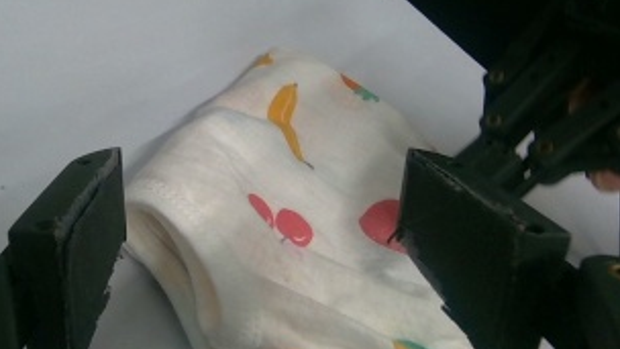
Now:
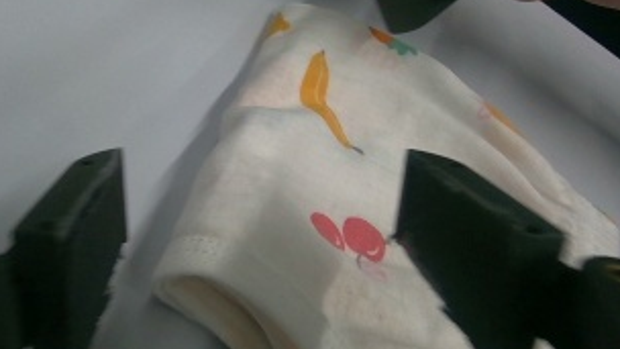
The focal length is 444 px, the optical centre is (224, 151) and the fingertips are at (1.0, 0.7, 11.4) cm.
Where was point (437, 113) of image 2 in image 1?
[389, 152]
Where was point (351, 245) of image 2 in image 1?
[280, 229]
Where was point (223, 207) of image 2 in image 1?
[174, 164]
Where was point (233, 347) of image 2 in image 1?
[159, 279]
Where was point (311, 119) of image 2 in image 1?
[272, 130]
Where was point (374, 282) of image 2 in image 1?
[289, 255]
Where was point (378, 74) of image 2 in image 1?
[342, 113]
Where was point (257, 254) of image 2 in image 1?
[194, 202]
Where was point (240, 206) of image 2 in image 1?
[188, 165]
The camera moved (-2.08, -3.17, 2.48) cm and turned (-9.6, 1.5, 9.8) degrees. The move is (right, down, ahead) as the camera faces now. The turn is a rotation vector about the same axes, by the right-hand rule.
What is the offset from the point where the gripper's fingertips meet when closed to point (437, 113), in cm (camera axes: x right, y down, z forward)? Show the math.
In image 1: (389, 152)
Lens distortion: small
Corrected for the turn = (389, 152) rotated by (9.6, -1.5, -9.8) degrees = (370, 50)
Disparity in x = 370 - 437 = -67 px
Pixels from centre = 370 - 224 = 146 px
Depth = (focal length × move right - pixels from centre × move ahead) / disparity = (444 × (-2.08) - 146 × 2.48) / (-67) = (-923.52 - 362.08) / (-67) = -1285.6 / (-67) = 19.2 cm
Right of the camera = (x - centre x) × depth / focal length = (437 - 224) × 19.2 / 444 = 9.2 cm
Down from the camera = (y - centre y) × depth / focal length = (113 - 151) × 19.2 / 444 = -1.6 cm
From the fingertips = (right, down, depth) - fingertips = (9.2, -1.6, 19.2) - (1.0, 0.7, 11.4) = (8.2, -2.3, 7.8) cm
Is that point where the fingertips would close? no
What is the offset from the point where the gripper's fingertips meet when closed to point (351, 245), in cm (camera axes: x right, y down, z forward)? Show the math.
In image 1: (280, 229)
Lens distortion: small
Corrected for the turn = (280, 229) rotated by (9.6, -1.5, -9.8) degrees = (274, 145)
Disparity in y = 145 - 245 = -100 px
Pixels from centre = 145 - 151 = -6 px
Depth = (focal length × move down - pixels from centre × move ahead) / disparity = (444 × (-3.17) - (-6) × 2.48) / (-100) = (-1407.48 - (-14.88)) / (-100) = -1392.6 / (-100) = 13.9 cm
Right of the camera = (x - centre x) × depth / focal length = (351 - 224) × 13.9 / 444 = 4.0 cm
Down from the camera = (y - centre y) × depth / focal length = (245 - 151) × 13.9 / 444 = 2.9 cm
From the fingertips = (right, down, depth) - fingertips = (4.0, 2.9, 13.9) - (1.0, 0.7, 11.4) = (3.0, 2.2, 2.5) cm
Is that point where the fingertips would close? no
